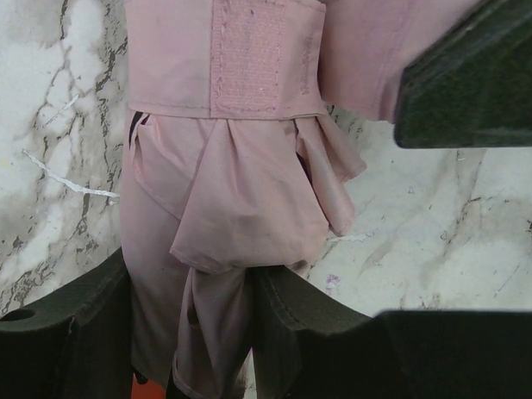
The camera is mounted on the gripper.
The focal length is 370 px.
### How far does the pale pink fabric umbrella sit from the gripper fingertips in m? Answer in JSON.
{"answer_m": 0.067}

